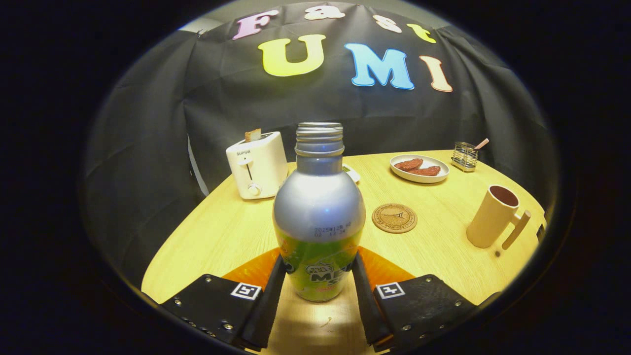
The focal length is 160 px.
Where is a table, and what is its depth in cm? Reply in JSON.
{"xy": [221, 236], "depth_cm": 28.1}
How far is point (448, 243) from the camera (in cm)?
19.7
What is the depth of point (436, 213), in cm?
27.8
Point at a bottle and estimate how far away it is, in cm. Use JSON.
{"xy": [318, 211], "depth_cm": 8.3}
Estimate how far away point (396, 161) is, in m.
0.52
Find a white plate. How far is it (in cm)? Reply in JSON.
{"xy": [420, 175], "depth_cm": 38.1}
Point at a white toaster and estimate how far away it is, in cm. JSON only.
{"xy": [256, 164], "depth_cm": 34.5}
